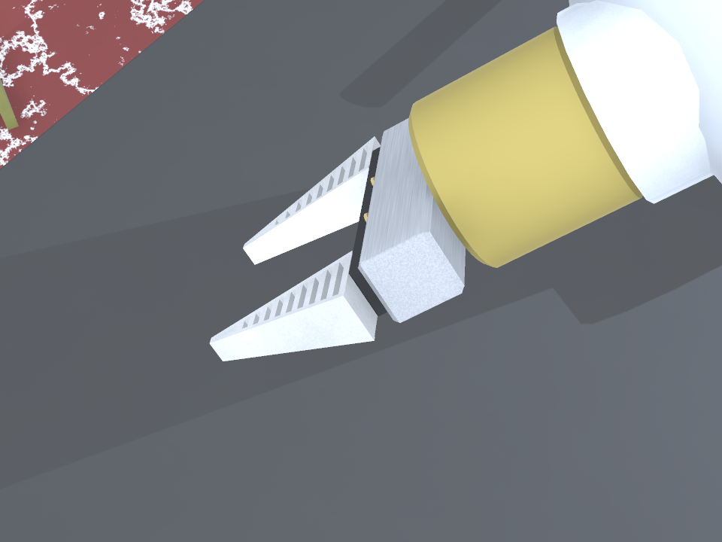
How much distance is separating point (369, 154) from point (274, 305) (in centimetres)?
10.5

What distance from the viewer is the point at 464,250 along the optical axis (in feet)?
1.675

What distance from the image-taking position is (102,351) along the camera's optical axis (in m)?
0.892

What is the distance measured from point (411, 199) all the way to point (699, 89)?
11.4 cm

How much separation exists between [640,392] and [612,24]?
17.54 inches

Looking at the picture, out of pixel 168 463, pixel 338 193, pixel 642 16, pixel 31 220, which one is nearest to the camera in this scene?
pixel 642 16

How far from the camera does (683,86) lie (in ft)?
1.535

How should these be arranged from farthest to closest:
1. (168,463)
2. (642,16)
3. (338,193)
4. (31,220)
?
(31,220) → (168,463) → (338,193) → (642,16)

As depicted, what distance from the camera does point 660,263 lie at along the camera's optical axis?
91.9cm

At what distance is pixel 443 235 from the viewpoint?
0.493 m

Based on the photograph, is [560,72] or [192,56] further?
[192,56]

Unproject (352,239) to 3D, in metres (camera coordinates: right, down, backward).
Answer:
(-0.006, -0.022, -0.927)

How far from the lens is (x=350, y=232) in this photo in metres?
0.929

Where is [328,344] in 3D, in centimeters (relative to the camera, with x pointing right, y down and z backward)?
(-1.2, 2.7, -50.0)

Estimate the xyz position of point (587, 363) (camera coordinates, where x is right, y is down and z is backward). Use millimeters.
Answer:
(151, 61, -889)

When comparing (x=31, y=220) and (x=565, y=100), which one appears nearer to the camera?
(x=565, y=100)

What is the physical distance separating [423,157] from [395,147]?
0.217 ft

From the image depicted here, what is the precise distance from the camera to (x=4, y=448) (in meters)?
0.864

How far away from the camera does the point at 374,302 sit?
1.640ft

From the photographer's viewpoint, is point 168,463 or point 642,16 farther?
point 168,463

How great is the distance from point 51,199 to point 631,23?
1.840ft

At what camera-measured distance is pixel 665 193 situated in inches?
19.88

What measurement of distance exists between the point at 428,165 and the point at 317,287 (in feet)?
0.206
